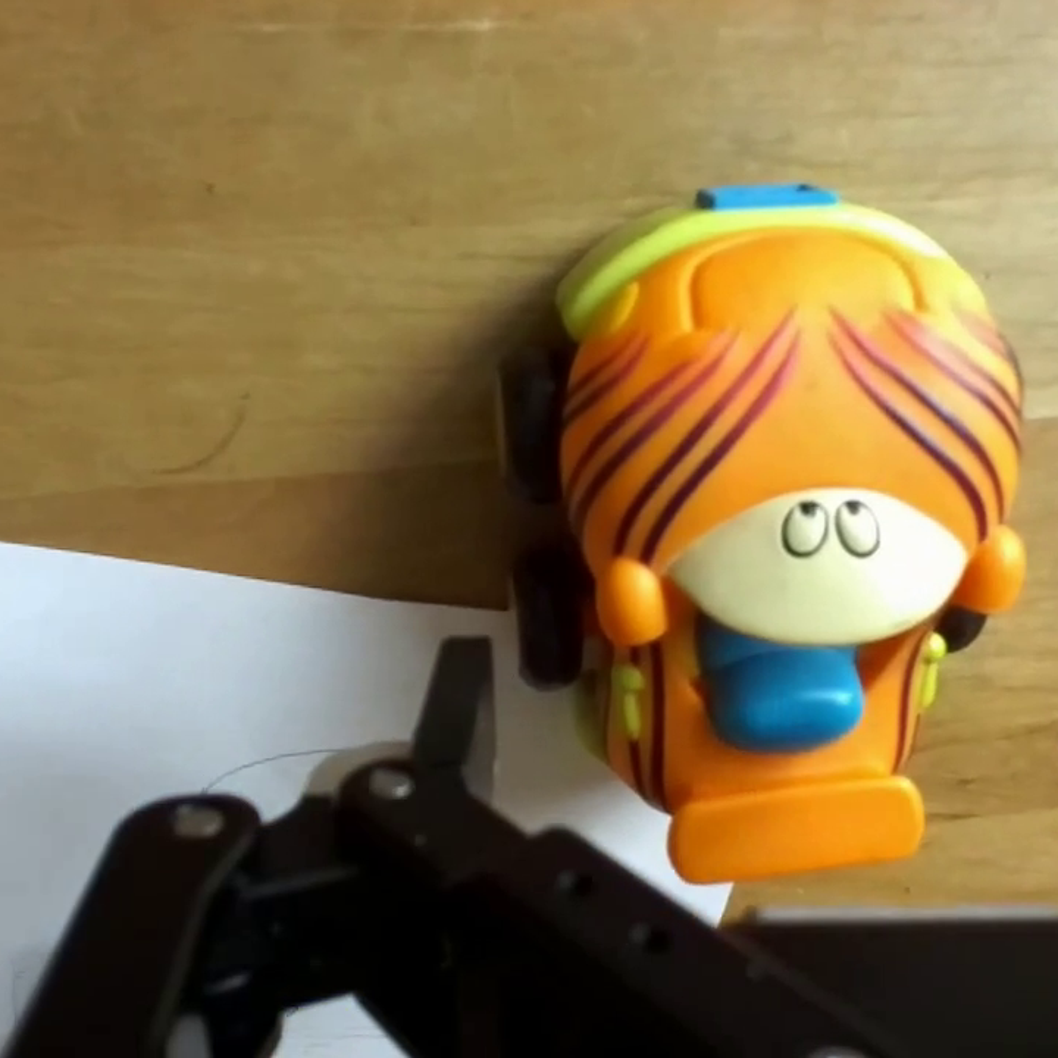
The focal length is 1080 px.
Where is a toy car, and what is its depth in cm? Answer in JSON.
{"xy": [760, 435], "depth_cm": 15.9}
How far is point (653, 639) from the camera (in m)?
0.174
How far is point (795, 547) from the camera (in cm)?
16.0
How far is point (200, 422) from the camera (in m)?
0.210
